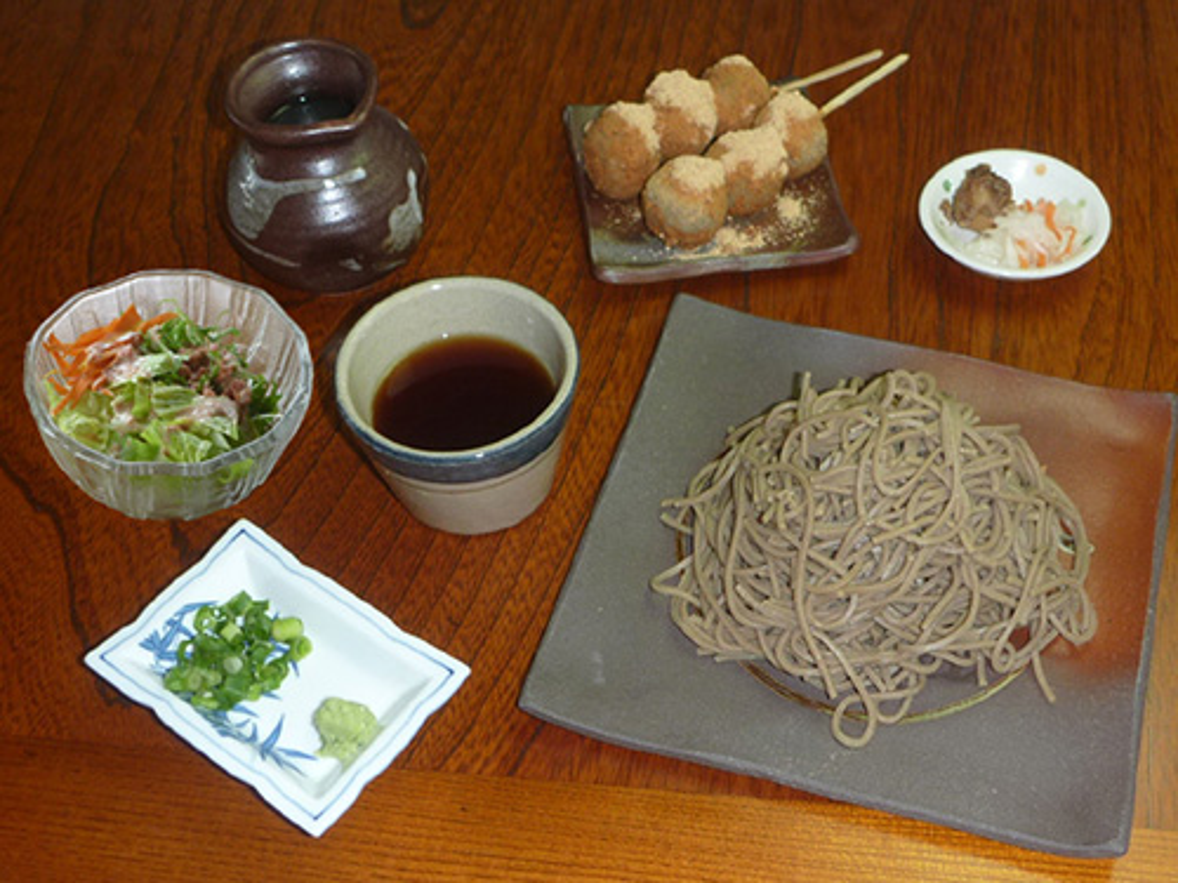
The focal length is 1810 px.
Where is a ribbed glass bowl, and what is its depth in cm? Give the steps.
Position in the image: (177, 479)
Edge pixels: (60, 465), (293, 321)
Span in the image = √((293 - 60)² + (465 - 321)²) = 274 px
Real span ≈ 10.8 cm
Depth = focal length × real span / span in the image = 1810 × 10.8 / 274 = 71.3 cm
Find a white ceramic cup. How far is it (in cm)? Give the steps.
Position in the image: (474, 469)
Edge pixels: (437, 281), (486, 530)
Span in the image = √((486 - 437)² + (530 - 281)²) = 254 px
Real span ≈ 9.6 cm
Depth = focal length × real span / span in the image = 1810 × 9.6 / 254 = 68.4 cm
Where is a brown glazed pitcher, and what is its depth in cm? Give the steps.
Position in the image: (321, 170)
Edge pixels: (288, 43), (349, 290)
Span in the image = √((349 - 288)² + (290 - 43)²) = 254 px
Real span ≈ 10.3 cm
Depth = focal length × real span / span in the image = 1810 × 10.3 / 254 = 73.4 cm
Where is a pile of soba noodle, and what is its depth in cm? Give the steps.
Position in the image: (879, 549)
Edge pixels: (663, 516), (1087, 559)
Span in the image = √((1087 - 663)² + (559 - 516)²) = 426 px
Real span ≈ 15.9 cm
Depth = focal length × real span / span in the image = 1810 × 15.9 / 426 = 67.6 cm
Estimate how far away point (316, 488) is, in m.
0.722
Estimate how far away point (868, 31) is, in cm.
89.6
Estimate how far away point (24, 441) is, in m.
0.735
